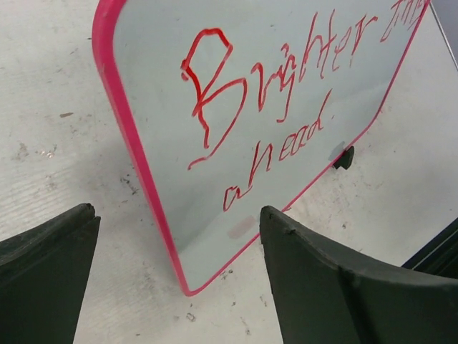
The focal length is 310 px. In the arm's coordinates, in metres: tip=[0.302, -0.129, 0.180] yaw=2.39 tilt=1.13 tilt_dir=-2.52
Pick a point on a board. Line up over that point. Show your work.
Board: pixel (246, 82)
Going straight down, the gripper lands at: (157, 215)
Offset right in the image ≈ 0.035 m
Offset up in the image ≈ 0.070 m
Image right, in the arm's axes = (cos(yaw), sin(yaw)) = (cos(2.39), sin(2.39)) = (-0.731, 0.683)
Image up, in the arm's axes = (-sin(yaw), cos(yaw)) = (-0.683, -0.731)
Move = offset right × image right + offset up × image up = 0.035 × (-0.731, 0.683) + 0.070 × (-0.683, -0.731) = (-0.073, -0.027) m
Goal = tip + move = (0.302, -0.129) + (-0.073, -0.027) = (0.229, -0.156) m
Length of the move = √((-0.073)² + (-0.027)²) = 0.078 m
Lined up to begin with (within 0.02 m)? 0.078 ≥ 0.02, so no
